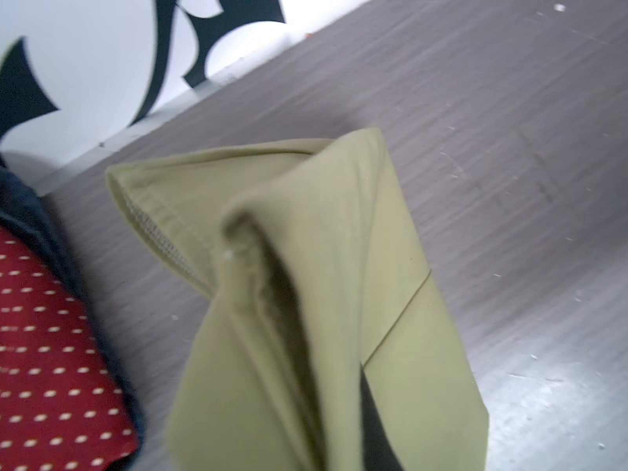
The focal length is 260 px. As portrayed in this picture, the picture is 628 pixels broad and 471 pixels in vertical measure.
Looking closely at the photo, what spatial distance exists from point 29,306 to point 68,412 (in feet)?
0.246

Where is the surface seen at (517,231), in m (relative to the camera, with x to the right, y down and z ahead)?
(0.172, -0.003, 0.212)

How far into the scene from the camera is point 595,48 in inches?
8.71

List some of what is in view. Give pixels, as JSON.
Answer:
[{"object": "cloth", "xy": [311, 285]}]

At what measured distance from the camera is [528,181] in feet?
0.706

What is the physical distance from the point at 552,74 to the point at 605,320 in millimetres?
203

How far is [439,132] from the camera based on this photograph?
0.229 m

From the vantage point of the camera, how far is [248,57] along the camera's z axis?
0.280 m

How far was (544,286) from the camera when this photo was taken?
0.672 feet

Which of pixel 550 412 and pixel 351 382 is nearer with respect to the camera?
pixel 351 382

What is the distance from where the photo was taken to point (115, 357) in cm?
23.7

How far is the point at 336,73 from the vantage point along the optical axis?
24.8 centimetres

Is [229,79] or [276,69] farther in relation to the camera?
[229,79]

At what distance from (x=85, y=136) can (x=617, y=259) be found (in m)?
0.496

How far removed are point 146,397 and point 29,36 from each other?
0.269 meters

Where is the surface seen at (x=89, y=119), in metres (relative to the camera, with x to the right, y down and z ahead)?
(-0.217, -0.106, 0.266)

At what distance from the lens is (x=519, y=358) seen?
0.661 ft

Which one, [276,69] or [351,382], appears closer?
[351,382]
